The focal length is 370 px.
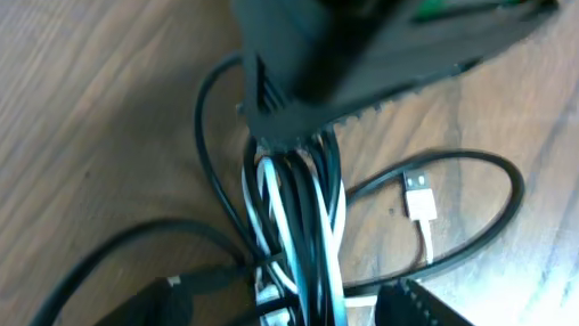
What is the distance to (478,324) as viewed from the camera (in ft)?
0.593

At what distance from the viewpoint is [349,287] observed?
19.4 cm

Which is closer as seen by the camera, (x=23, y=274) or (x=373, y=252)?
(x=373, y=252)

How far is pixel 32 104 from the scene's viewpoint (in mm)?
250

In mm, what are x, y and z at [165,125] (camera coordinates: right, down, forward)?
(-77, -23, 231)

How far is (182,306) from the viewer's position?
0.099 m

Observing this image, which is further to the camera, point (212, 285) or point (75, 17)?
point (75, 17)

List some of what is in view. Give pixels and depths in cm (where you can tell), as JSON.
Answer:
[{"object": "white plug", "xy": [418, 205], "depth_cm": 19.8}, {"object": "cables", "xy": [300, 223]}]

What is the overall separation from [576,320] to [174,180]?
0.726 feet

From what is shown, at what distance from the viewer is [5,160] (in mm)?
242

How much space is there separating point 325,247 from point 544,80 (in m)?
0.171

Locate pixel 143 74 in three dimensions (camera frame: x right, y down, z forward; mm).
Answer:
(-96, -58, 243)

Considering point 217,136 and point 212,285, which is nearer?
point 212,285

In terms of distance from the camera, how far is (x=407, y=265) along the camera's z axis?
192 millimetres

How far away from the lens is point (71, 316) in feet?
0.687

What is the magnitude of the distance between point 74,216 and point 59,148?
4.7cm

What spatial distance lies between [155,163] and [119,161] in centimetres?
2.5

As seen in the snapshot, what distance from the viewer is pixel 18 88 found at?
0.837 ft
